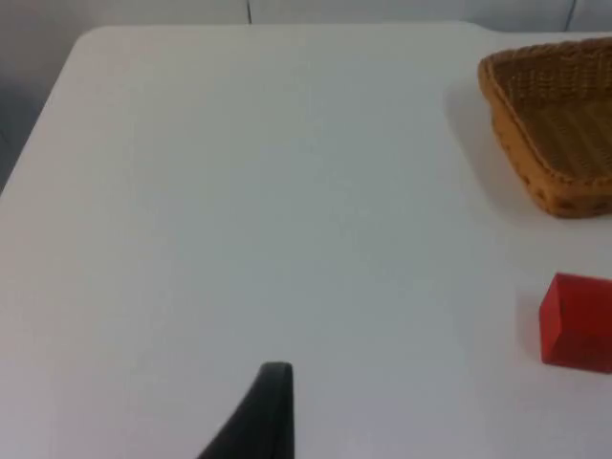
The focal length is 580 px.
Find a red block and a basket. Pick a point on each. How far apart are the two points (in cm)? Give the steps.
Red block: pixel (577, 305), depth ~ 40.8 cm
Basket: pixel (547, 93), depth ~ 59.6 cm
Offset across the image ~ 20.1 cm
Depth offset = 59.6 - 40.8 = 18.8 cm
Distance = sqrt(offset across the image**2 + depth offset**2) = sqrt(20.1**2 + 18.8**2) = 27.5 cm
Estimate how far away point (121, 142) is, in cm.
60.1
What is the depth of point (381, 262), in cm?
49.3
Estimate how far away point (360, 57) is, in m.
0.689
